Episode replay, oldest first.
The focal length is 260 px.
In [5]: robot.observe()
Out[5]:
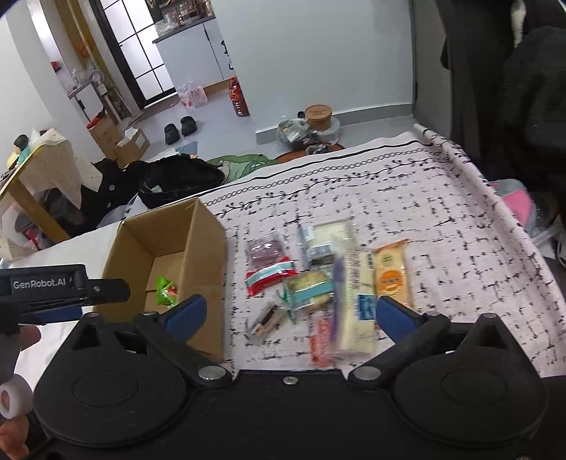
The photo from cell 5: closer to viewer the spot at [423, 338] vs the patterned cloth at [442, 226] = the spot at [423, 338]
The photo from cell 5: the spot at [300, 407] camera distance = 4.6 cm
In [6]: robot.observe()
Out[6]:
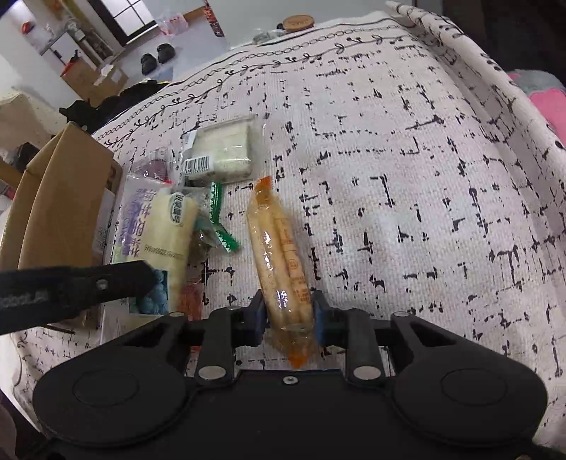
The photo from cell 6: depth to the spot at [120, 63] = 173.0 cm
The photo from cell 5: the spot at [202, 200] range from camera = 48.0 cm
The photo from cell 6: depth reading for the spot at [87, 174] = 20.5 cm
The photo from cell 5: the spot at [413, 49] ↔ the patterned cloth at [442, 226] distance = 123.1 cm
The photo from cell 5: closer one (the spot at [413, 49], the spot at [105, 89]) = the spot at [413, 49]
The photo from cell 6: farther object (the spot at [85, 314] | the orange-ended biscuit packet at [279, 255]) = the spot at [85, 314]
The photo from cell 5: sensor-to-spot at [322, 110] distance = 118.1 cm
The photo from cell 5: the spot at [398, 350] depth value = 6.6 cm
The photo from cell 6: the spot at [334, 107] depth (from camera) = 19.6 cm
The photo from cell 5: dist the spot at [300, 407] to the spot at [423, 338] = 4.6 cm
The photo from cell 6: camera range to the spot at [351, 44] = 22.2 cm
